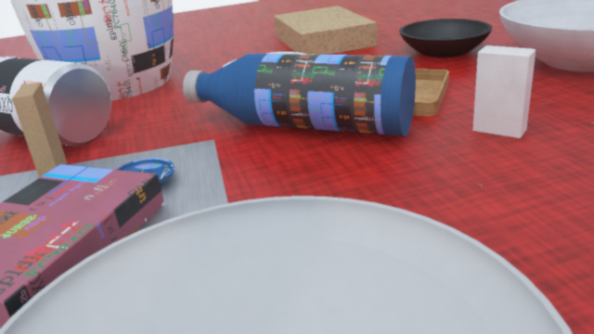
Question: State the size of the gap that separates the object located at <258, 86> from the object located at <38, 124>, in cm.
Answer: 11.7 centimetres

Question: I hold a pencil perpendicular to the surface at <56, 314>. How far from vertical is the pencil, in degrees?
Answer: 32 degrees

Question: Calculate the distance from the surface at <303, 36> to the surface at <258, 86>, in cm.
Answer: 24.3 centimetres

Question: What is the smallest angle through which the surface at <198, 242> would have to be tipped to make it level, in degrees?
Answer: 23 degrees

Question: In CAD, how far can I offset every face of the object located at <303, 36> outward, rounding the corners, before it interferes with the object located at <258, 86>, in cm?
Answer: 17.6 centimetres

